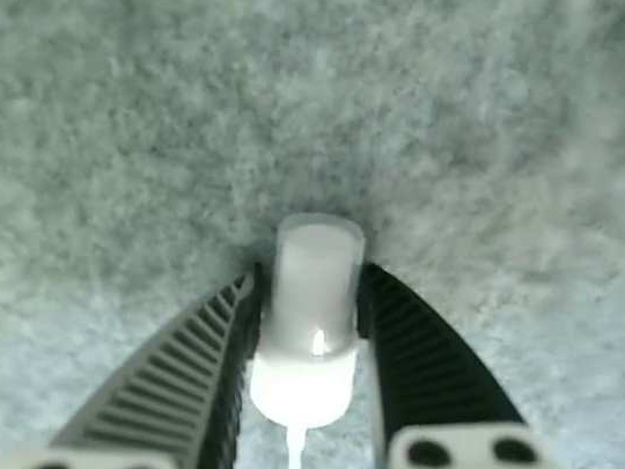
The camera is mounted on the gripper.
So how far away from us is point (286, 307) in this picture? Round it. -> 12 centimetres.
What's the camera depth reading for point (489, 394)? Round it. -> 9 centimetres.
Depth estimate for point (196, 291), please. Round it. -> 13 centimetres.
Can you tell how far point (201, 210) is from the camera? Round it. -> 12 centimetres.
